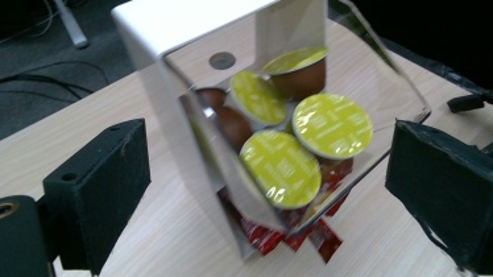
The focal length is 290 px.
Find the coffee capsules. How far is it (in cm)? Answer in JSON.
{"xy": [281, 169], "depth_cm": 18.0}
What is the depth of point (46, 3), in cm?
177.6
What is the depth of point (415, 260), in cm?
31.5
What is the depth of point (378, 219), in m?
0.34
